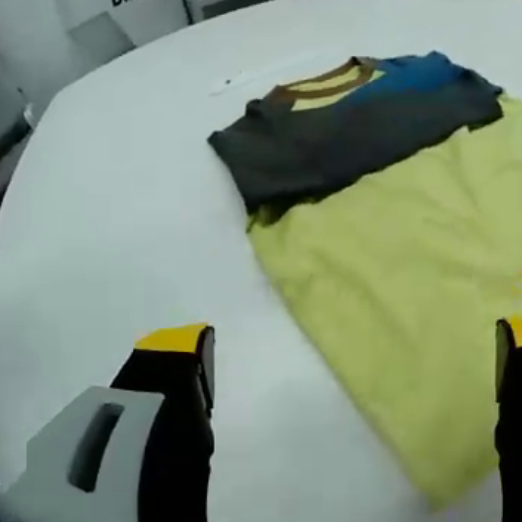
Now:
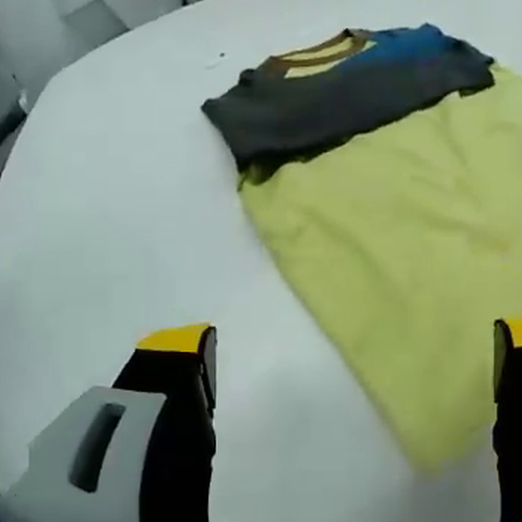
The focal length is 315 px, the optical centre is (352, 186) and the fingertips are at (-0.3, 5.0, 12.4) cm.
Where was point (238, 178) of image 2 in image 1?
[247, 219]
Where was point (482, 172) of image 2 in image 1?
[492, 213]
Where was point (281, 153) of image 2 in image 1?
[290, 194]
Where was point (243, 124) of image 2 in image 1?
[250, 161]
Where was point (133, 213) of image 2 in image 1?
[140, 247]
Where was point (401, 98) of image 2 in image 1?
[410, 134]
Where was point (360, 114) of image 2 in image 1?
[368, 152]
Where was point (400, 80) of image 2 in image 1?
[408, 114]
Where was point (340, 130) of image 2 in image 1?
[349, 169]
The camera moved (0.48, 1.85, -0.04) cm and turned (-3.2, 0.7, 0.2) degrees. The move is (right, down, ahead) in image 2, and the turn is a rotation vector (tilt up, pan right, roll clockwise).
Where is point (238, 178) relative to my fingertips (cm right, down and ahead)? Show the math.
In image 1: (247, 219)
Lens distortion: too large to triangulate
Estimated depth ≈ 23.3 cm
Right of the camera ≈ -8.9 cm
Down from the camera ≈ -0.6 cm
From the fingertips = (right, down, depth) − fingertips = (-8.9, -0.6, 23.3) − (-0.3, 5.0, 12.4) = (-8.6, -5.6, 10.9) cm
If I closed now, would that point be between the fingertips? no
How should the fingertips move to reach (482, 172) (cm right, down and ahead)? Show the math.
In image 1: (492, 213)
Lens distortion: too large to triangulate
Estimated depth ≈ 23.4 cm
Right of the camera ≈ 10.3 cm
Down from the camera ≈ -1.1 cm
From the fingertips = (right, down, depth) − fingertips = (10.3, -1.1, 23.4) − (-0.3, 5.0, 12.4) = (10.6, -6.1, 11.0) cm
If I closed now, would that point be between the fingertips? no
